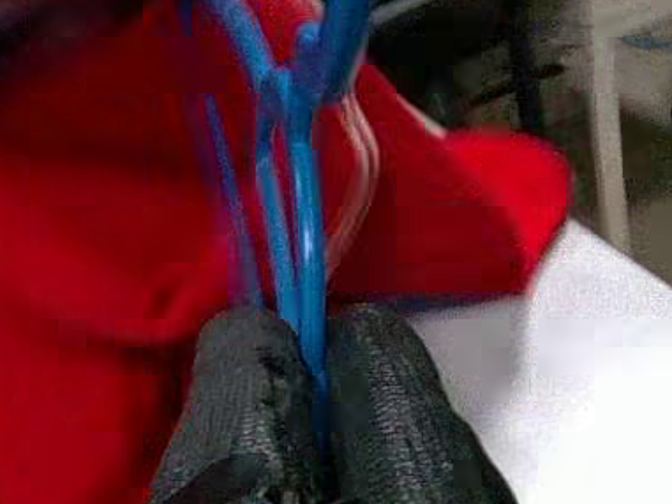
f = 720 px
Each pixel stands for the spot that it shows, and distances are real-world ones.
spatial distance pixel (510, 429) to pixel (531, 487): 26 millimetres
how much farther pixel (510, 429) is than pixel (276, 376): 183 millimetres
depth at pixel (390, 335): 81 millimetres
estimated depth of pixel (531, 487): 234 millimetres
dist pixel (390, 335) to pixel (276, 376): 15 millimetres
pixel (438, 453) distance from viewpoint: 65 millimetres
